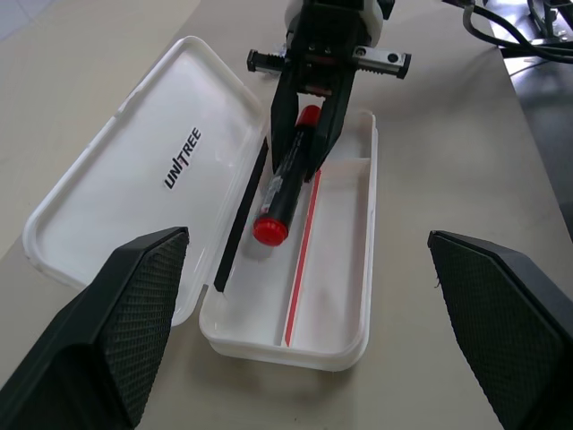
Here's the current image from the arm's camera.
Question: What is the Euclidean distance between the surface at (329, 387) and the surface at (269, 285)? Round it. Use a full sentence.
Answer: Measured point to point, the surface at (329, 387) and the surface at (269, 285) are 6 centimeters apart.

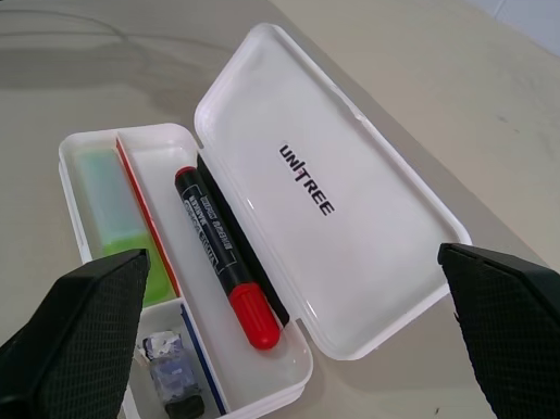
Question: What is the Euclidean distance between the red marker at (216, 251) and the surface at (164, 322)? Round it. Use a full sentence.
Answer: Measured point to point, the red marker at (216, 251) and the surface at (164, 322) are 5 centimeters apart.

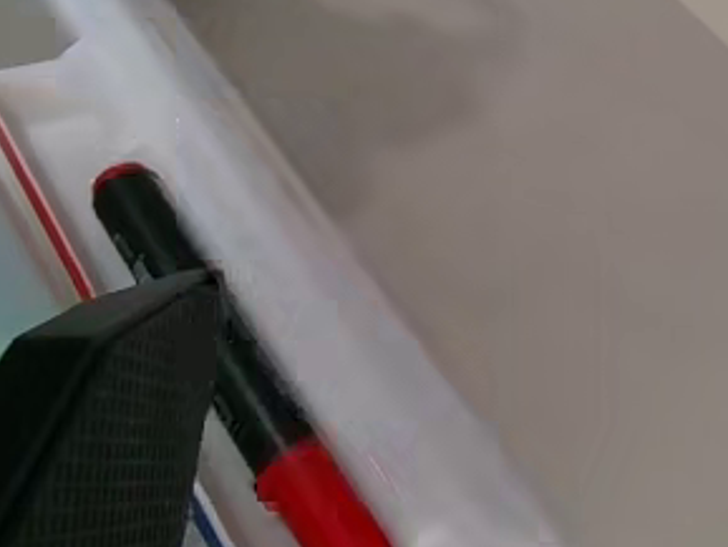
Question: What is the Euclidean distance between the surface at (26, 447) and the red marker at (235, 412)? Round it. Use a full sentence.
Answer: Measured point to point, the surface at (26, 447) and the red marker at (235, 412) are 18 centimeters apart.

